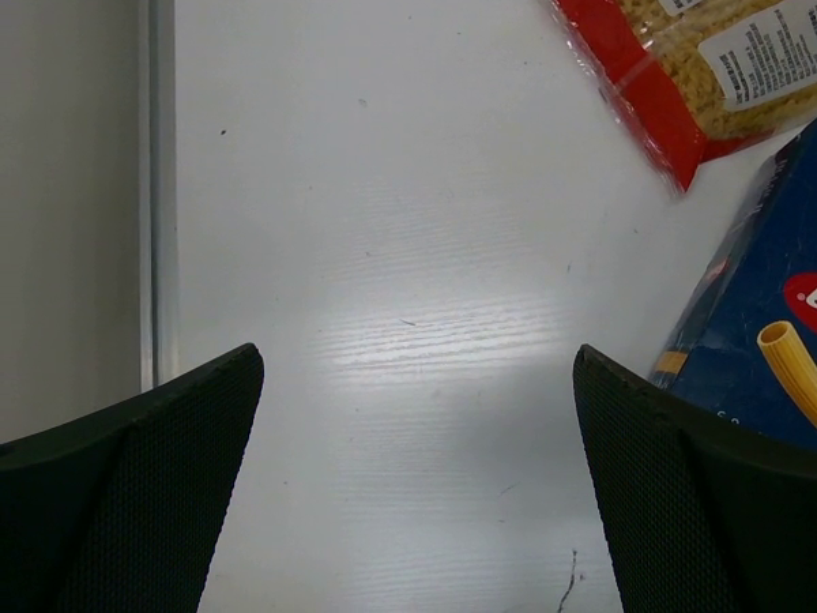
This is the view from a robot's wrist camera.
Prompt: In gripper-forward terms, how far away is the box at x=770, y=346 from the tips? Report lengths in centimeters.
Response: 6.9 centimeters.

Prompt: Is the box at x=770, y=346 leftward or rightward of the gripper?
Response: Right.

